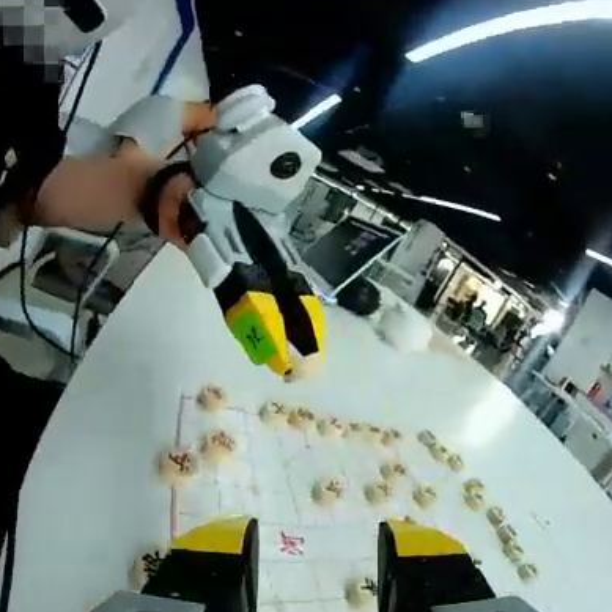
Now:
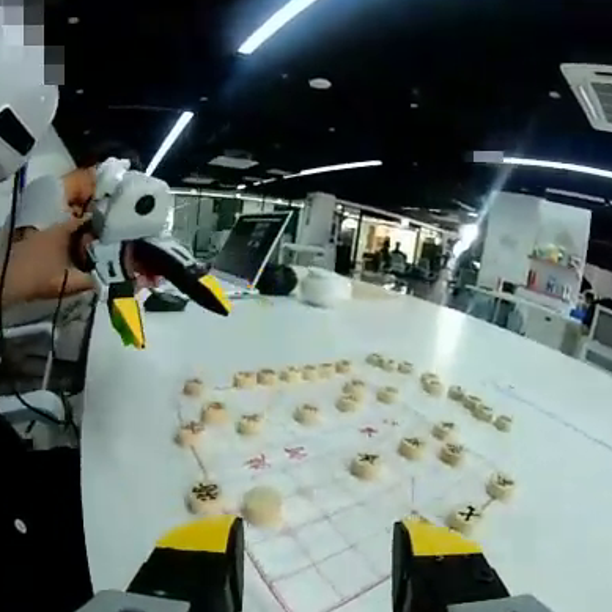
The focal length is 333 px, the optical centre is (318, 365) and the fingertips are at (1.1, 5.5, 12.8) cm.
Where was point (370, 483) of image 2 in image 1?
out of view
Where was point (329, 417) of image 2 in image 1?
[350, 505]
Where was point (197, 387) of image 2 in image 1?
[214, 402]
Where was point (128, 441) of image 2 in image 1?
[106, 436]
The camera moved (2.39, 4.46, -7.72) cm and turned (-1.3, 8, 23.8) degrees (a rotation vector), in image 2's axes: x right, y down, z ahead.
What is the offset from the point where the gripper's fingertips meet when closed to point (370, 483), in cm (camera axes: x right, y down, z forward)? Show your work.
In image 1: out of view, so can't triangulate
Estimated depth ≈ 25.8 cm
Right of the camera ≈ 4.2 cm
Down from the camera ≈ 9.7 cm
From the fingertips = (right, down, depth) - fingertips = (4.2, 9.7, 25.8) - (1.1, 5.5, 12.8) = (3.1, 4.2, 13.0) cm
Would closing now pinch that exact spot? no
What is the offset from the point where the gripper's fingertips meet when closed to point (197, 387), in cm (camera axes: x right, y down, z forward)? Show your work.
In image 1: (214, 402)
Lens distortion: small
With the camera's turn undone = (214, 402) rotated by (1.3, -8, -23.8) degrees = (186, 447)
Shift in y = 447 - 387 = 60 px
Pixels from centre = 447 - 365 = 82 px
Depth = (focal length · move down - pixels from centre · move ahead) / shift = (333 · 4.46 - 82 · (-7.72)) / 60 = (1485.18 - (-633.04)) / 60 = 2118.22 / 60 = 35.3 cm
Right of the camera ≈ -13.5 cm
Down from the camera ≈ 2.5 cm
From the fingertips = (right, down, depth) - fingertips = (-13.5, 2.5, 35.3) - (1.1, 5.5, 12.8) = (-14.6, -3.0, 22.5) cm
Would closing now pinch that exact spot? no
